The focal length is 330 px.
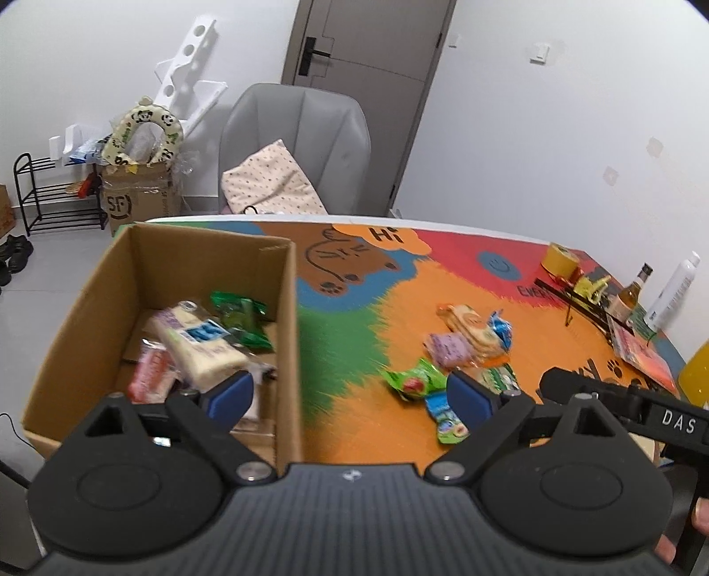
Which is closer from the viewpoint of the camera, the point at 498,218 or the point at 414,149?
the point at 498,218

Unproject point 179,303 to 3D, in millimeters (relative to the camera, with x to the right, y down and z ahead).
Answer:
(-171, 6, 300)

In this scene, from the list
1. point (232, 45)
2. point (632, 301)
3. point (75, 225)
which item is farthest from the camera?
point (75, 225)

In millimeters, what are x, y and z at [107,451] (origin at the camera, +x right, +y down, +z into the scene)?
(-56, 35, 54)

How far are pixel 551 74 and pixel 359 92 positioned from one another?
1.104 meters

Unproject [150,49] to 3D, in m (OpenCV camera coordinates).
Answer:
(-1.045, -1.294, 1.116)

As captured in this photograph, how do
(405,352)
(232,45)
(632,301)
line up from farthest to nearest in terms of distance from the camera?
(232,45) → (632,301) → (405,352)

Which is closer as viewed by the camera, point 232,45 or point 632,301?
point 632,301

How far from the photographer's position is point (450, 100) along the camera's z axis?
1.541 metres

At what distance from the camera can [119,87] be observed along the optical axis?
118.2 centimetres

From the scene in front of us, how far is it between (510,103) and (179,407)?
1568 mm

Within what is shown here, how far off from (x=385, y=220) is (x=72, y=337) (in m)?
0.533

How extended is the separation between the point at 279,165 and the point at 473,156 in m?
0.986

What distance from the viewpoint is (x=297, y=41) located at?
136.1cm

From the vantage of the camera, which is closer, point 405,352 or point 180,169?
point 405,352

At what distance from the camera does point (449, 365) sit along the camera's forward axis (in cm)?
33.2

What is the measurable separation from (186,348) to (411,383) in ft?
0.634

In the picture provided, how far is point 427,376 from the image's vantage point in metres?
0.297

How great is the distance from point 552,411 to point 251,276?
0.870 feet

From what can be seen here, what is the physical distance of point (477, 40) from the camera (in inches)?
49.06

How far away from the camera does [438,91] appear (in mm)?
1636

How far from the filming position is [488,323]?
1.306 feet

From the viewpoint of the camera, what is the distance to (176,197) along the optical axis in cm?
154.1
